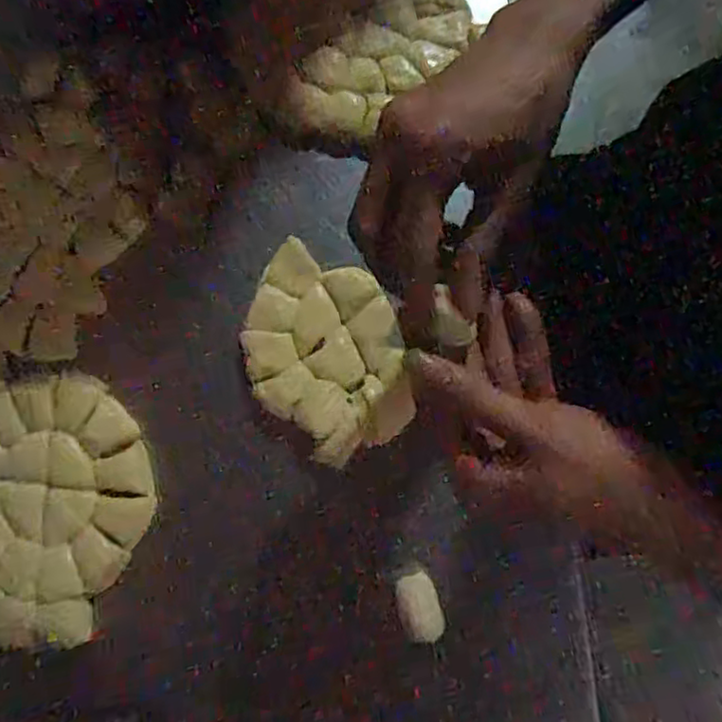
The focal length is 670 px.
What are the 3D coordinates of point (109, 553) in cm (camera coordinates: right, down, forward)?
(-17.8, 13.3, 48.8)

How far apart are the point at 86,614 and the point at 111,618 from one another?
0.72 inches

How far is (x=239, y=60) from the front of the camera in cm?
51.3

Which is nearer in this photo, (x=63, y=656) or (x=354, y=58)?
(x=63, y=656)

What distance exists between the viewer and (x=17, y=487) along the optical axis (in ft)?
1.626

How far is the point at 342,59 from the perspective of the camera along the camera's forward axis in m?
0.513

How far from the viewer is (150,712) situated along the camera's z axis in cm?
44.6

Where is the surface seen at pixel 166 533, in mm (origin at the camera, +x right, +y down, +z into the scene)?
(-139, 120, 490)

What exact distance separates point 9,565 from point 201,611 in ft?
0.467

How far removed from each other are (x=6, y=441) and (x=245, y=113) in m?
0.308

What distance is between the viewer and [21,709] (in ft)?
1.478

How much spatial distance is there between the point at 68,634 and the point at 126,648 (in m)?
0.042

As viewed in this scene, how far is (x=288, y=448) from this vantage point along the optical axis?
49.6 centimetres

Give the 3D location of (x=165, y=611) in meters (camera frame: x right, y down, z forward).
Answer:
(-0.133, 0.166, 0.474)

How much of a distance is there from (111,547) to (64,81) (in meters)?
0.346

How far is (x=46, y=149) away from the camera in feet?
1.632

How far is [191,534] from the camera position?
0.489 m

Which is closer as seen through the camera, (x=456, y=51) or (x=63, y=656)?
(x=63, y=656)

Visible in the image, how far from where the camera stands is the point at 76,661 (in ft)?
1.522

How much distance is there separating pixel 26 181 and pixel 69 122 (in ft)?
0.189
